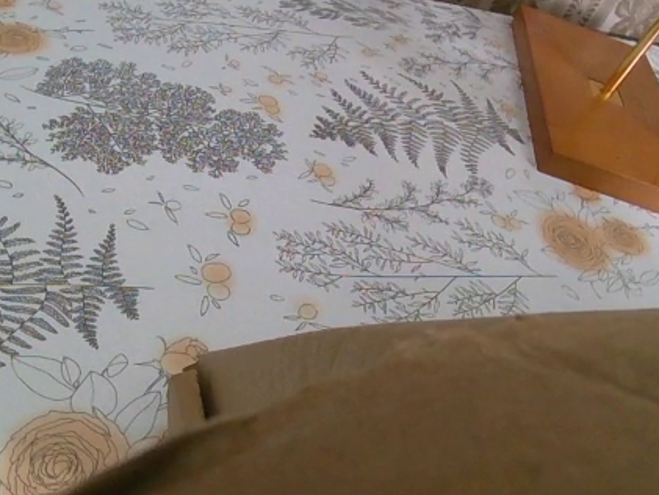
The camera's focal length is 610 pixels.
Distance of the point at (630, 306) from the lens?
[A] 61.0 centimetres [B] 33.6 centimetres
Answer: [B] 33.6 centimetres
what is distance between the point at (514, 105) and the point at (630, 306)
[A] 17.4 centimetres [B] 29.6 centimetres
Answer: [A] 17.4 centimetres
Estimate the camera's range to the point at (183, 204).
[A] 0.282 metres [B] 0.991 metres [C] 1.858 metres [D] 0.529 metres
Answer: [A] 0.282 metres
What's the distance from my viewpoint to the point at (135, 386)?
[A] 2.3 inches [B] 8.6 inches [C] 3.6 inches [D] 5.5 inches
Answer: [B] 8.6 inches
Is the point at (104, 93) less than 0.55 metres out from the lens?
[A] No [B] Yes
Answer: [B] Yes
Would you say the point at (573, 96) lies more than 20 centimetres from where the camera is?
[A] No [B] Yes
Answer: [B] Yes
